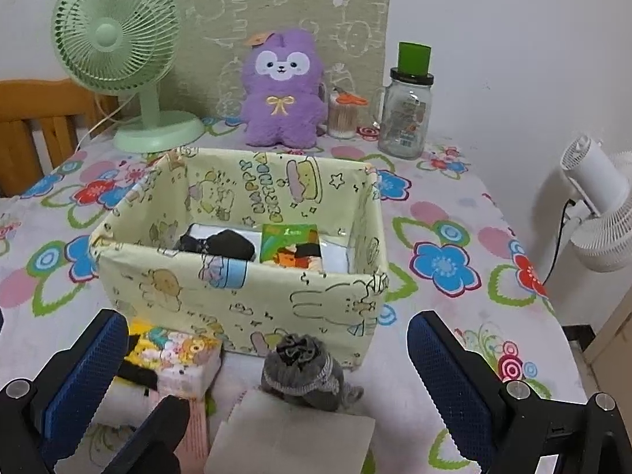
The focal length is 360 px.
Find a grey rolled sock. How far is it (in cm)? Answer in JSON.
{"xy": [304, 372], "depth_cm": 19.3}
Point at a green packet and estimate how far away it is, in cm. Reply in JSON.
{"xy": [290, 244], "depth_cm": 31.3}
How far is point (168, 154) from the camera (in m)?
0.323
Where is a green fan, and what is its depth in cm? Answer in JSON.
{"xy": [116, 50], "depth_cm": 43.3}
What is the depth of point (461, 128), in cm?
63.5
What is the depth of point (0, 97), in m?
0.702
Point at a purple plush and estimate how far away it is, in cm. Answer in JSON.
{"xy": [282, 88], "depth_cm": 54.3}
